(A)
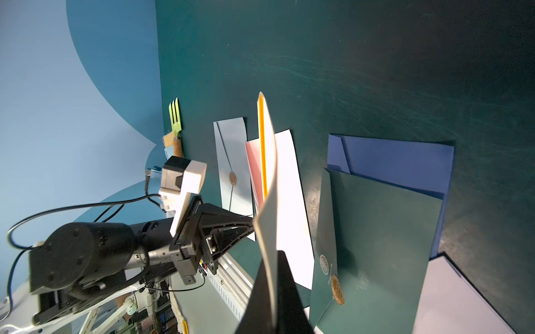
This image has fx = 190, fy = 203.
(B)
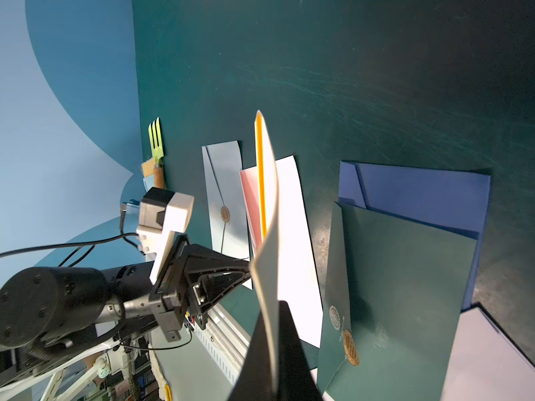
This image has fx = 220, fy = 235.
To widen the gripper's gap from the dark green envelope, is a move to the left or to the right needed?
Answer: Left.
